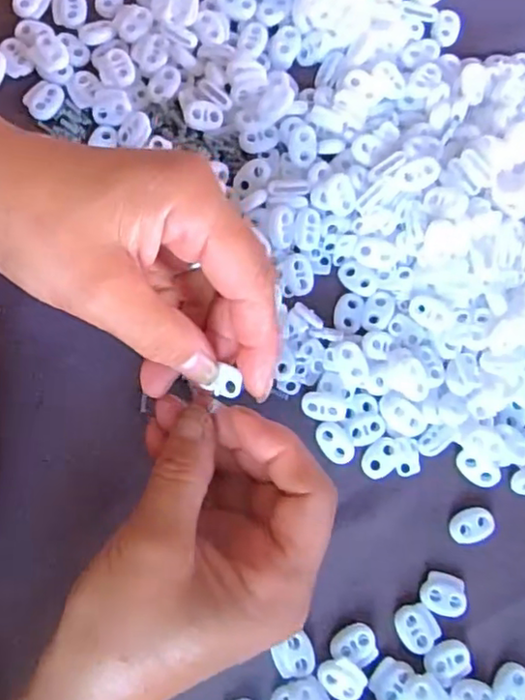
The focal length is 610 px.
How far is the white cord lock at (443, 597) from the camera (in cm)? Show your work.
Opposite edges: (419, 595), (466, 595)
Actual span: about 2.3 cm
Span in pixels = 466 - 419 = 47 px
Depth = focal length * actual span / span in pixels = 610 * 2.3 / 47 = 29.9 cm
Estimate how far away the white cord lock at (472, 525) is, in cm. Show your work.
Opposite edges: (448, 526), (495, 526)
Actual span: about 2.4 cm
Span in pixels = 495 - 448 = 47 px
Depth = focal length * actual span / span in pixels = 610 * 2.4 / 47 = 31.1 cm
